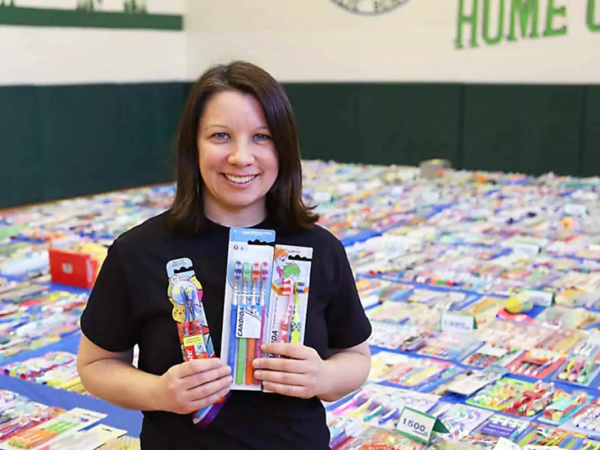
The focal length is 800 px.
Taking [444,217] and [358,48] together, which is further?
[358,48]

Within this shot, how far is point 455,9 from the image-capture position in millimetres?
9016

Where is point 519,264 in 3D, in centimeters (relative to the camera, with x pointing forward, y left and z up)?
(494, -134, -24)

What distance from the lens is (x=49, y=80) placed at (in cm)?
849

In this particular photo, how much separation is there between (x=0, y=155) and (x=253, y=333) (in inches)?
284

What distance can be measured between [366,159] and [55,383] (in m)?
7.13

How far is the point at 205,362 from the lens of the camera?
55.3 inches

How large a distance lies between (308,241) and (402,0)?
324 inches

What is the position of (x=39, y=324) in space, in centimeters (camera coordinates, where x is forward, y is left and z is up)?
(386, 127, -49)

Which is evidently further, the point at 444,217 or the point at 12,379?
the point at 444,217

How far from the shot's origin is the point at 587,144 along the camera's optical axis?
8.59 m

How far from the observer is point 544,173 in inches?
352

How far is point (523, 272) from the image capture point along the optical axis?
4754 mm

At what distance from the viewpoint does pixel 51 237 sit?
226 inches

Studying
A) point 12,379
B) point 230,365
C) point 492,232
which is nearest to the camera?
point 230,365

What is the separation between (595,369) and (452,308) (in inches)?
37.0

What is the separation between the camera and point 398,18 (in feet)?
30.6

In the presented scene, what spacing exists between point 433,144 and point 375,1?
71.9 inches

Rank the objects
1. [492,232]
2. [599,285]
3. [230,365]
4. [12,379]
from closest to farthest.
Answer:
[230,365], [12,379], [599,285], [492,232]

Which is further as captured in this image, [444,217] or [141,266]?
[444,217]

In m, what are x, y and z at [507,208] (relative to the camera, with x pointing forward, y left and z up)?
(6.76, -1.74, 0.14)

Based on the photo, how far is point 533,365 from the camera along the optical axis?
3.32m

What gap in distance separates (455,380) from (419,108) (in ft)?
21.6
